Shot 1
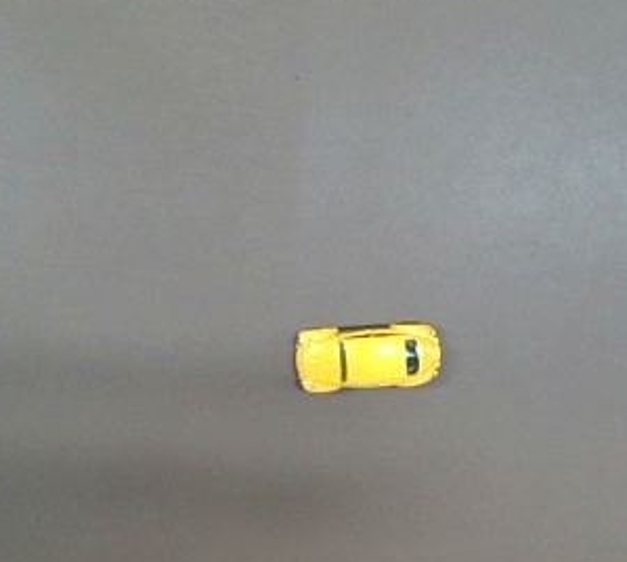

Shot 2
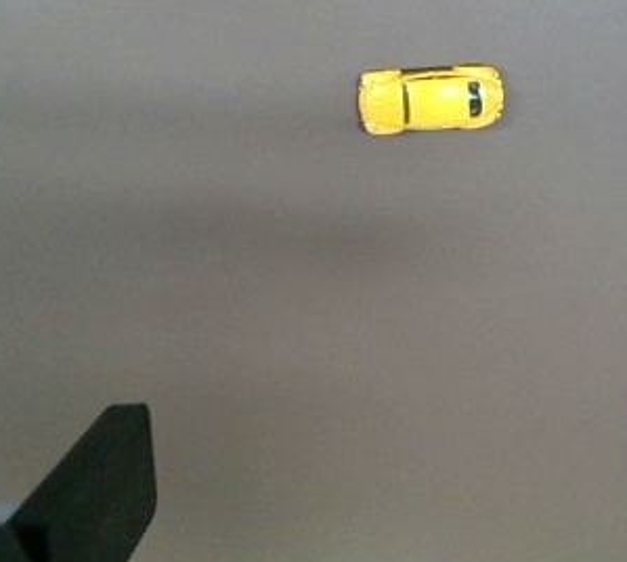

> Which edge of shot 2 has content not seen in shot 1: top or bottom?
Bottom
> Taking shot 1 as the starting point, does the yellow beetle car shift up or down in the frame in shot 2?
Up
